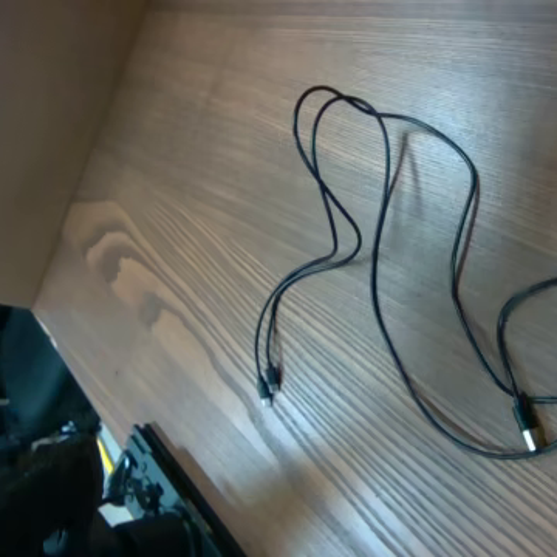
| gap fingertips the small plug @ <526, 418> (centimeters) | 25.3 |
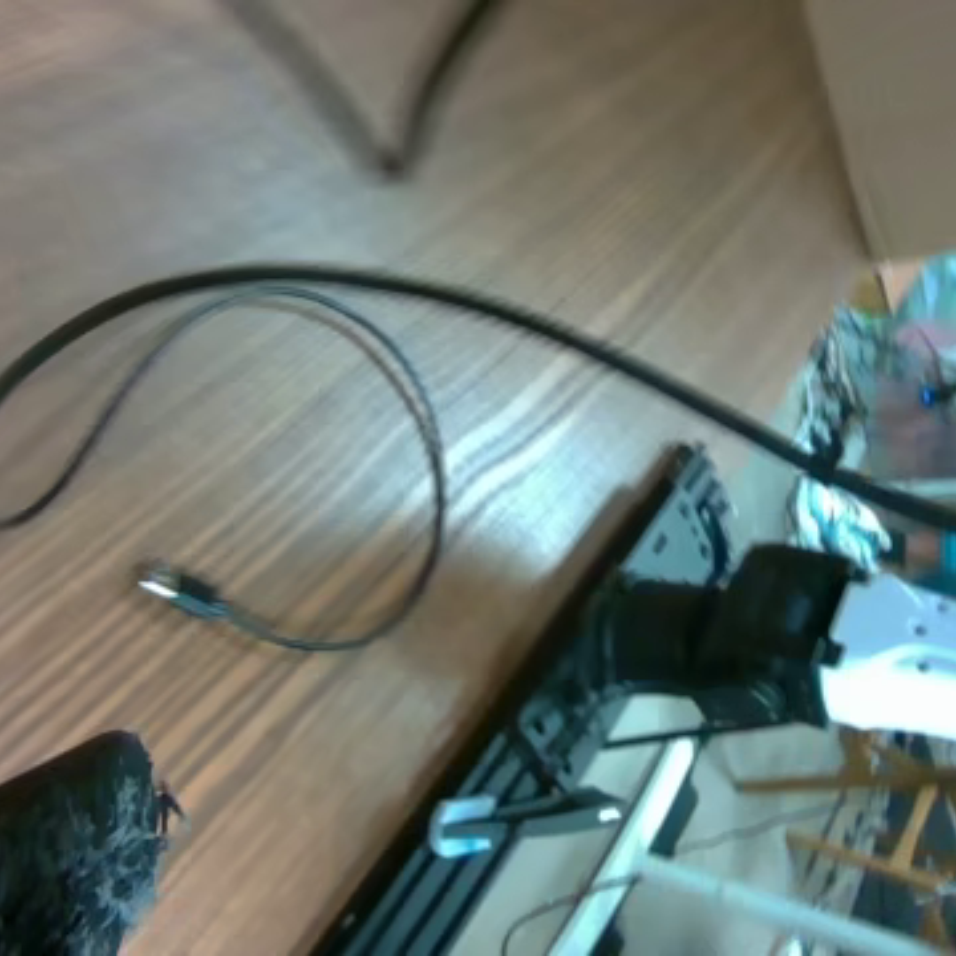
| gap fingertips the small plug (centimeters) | 29.5 |
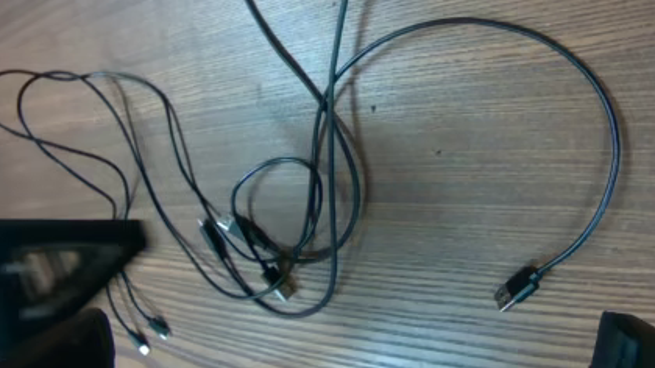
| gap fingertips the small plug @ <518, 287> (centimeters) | 23.4 |
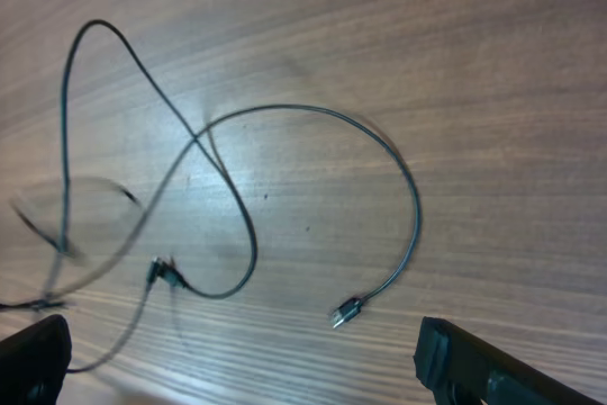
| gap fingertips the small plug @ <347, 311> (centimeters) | 25.8 |
